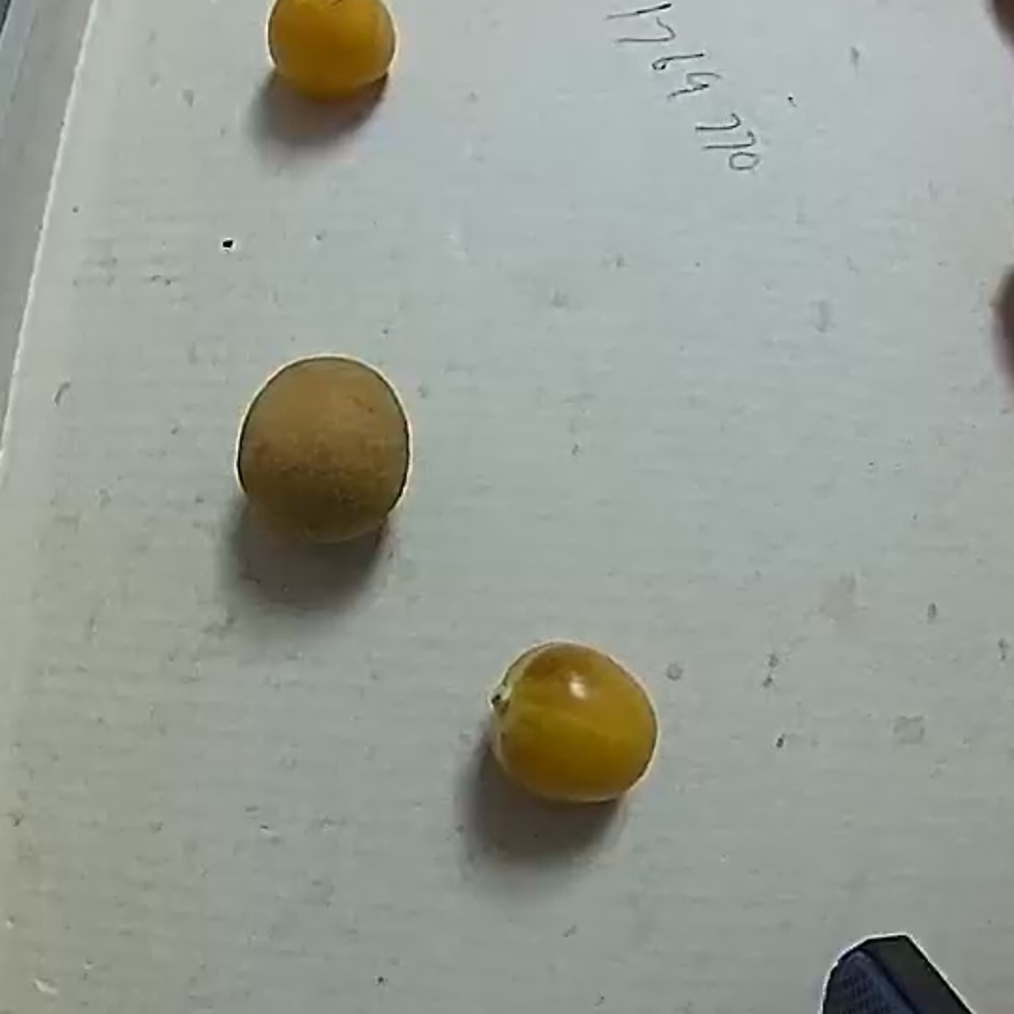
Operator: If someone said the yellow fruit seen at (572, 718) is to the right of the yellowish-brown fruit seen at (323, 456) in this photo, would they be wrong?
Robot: No
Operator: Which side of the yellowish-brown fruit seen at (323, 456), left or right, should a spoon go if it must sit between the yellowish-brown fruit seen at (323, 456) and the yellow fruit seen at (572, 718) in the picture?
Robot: Right
